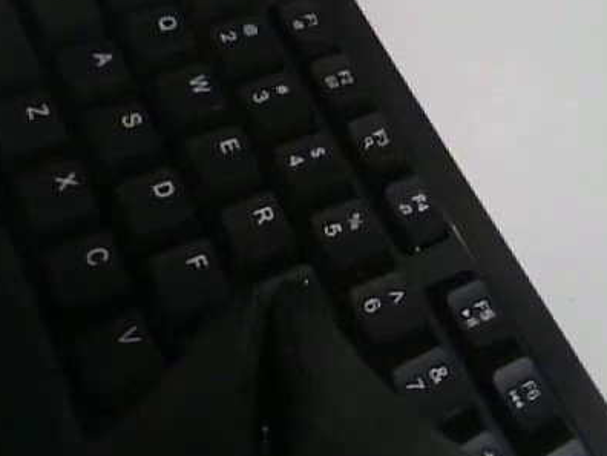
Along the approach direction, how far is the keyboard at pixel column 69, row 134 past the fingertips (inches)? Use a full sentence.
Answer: Along where the gripper points, the separation between its tips and the keyboard at pixel column 69, row 134 is 2.6 inches.
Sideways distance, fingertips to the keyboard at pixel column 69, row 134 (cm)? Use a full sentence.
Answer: Measured sideways from the fingers, the position of the keyboard at pixel column 69, row 134 is 4.4 centimeters left.
